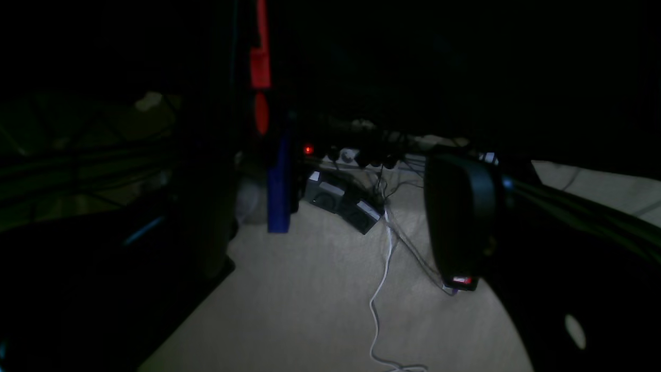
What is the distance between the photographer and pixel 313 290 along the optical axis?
3.573 feet

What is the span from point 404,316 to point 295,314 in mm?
417

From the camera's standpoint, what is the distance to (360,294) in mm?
1067

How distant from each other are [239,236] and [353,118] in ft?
3.277

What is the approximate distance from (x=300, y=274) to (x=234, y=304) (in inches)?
12.29

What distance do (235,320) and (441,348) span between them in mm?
813

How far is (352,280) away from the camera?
3.469 ft

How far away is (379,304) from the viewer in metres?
1.067

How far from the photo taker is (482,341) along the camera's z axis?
1.048 m

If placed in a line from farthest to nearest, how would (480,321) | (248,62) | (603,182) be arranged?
(480,321) > (603,182) > (248,62)

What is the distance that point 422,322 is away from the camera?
1.061m

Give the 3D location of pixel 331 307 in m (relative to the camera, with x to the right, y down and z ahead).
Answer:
(0.004, 0.461, 1.095)

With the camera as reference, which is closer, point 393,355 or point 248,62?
point 248,62

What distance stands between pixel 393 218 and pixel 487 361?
66.9cm

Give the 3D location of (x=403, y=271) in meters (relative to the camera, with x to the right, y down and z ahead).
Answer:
(0.260, 0.306, 1.024)

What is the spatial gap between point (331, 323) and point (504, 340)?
64.1 cm

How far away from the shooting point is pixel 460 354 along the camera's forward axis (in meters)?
1.071

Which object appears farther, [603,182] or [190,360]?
[190,360]

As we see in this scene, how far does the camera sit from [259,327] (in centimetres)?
115.9

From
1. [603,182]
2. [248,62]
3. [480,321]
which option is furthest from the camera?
[480,321]

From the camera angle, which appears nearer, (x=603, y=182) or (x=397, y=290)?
(x=603, y=182)

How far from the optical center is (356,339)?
3.647ft

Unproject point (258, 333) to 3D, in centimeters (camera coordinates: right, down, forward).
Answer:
(-29.0, 59.6, 116.9)
